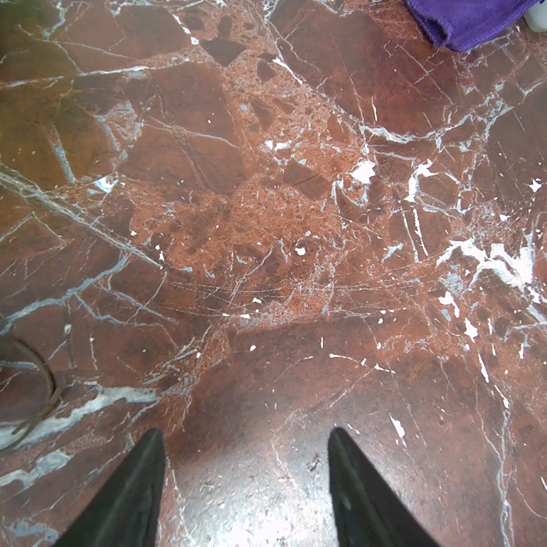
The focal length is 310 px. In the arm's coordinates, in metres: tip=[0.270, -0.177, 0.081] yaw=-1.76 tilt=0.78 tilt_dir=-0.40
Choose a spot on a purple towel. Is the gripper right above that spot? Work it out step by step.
Purple towel: pixel (459, 23)
Spot straight below the gripper: (214, 417)
Offset right in the picture ≈ 0.198 m
Offset up in the picture ≈ 0.287 m
Picture right, in the arm's axes = (cos(yaw), sin(yaw)) = (cos(-1.76), sin(-1.76)) = (-0.188, -0.982)
Picture up, in the arm's axes = (-sin(yaw), cos(yaw)) = (0.982, -0.188)
Move = offset right × picture right + offset up × picture up = 0.198 × (-0.188, -0.982) + 0.287 × (0.982, -0.188) = (0.245, -0.248) m
Target = tip + move = (0.270, -0.177) + (0.245, -0.248) = (0.515, -0.425) m
Length of the move = √(0.245² + (-0.248)²) = 0.349 m
Lined up (within 0.02 m)? 0.349 ≥ 0.02, so no
